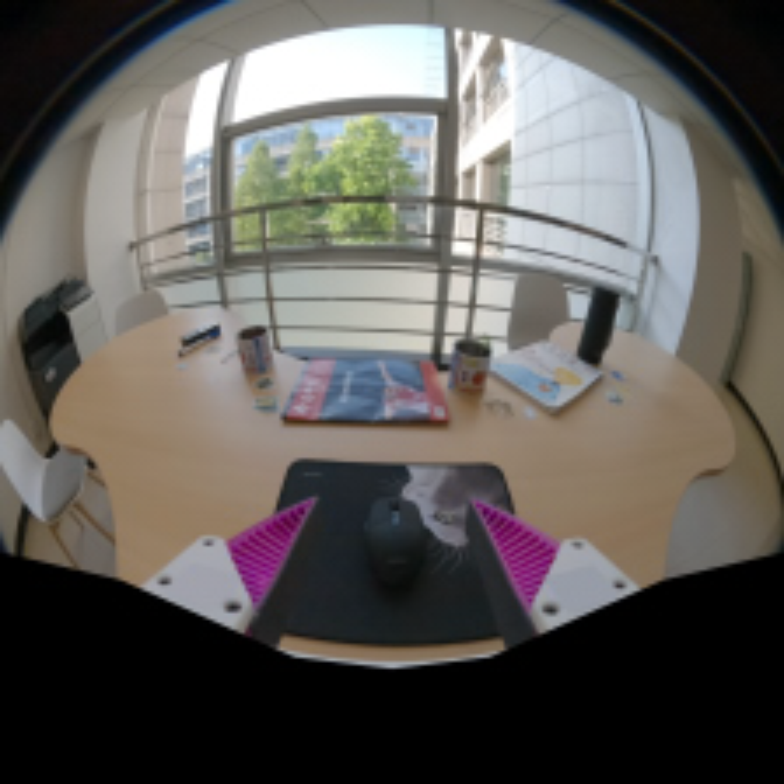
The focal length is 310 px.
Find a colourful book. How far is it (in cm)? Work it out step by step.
Pixel: (323, 390)
Edges: (292, 392), (442, 392)
Span in pixels = 442 - 292 = 150 px
Actual span ≈ 28.2 cm
Depth = focal length × actual span / span in pixels = 310 × 28.2 / 150 = 58.3 cm
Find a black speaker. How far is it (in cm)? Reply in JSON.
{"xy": [596, 330], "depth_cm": 65.8}
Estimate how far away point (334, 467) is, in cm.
41.1
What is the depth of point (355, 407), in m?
0.523
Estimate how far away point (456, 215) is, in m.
1.554
